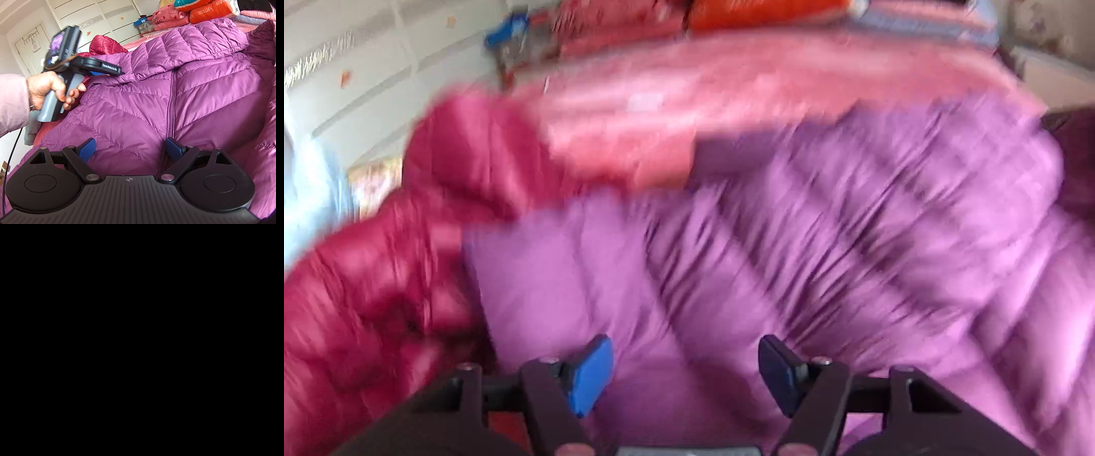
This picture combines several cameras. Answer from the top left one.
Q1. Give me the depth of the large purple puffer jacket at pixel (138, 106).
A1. 19.2 cm

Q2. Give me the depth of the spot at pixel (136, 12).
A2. 210.5 cm

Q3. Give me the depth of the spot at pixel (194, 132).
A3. 14.1 cm

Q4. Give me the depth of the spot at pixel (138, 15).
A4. 214.5 cm

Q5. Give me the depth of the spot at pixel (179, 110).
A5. 17.4 cm

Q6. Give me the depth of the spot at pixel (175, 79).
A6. 23.1 cm

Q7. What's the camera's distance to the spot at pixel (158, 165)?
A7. 13.3 cm

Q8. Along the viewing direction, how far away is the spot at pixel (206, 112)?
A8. 14.9 cm

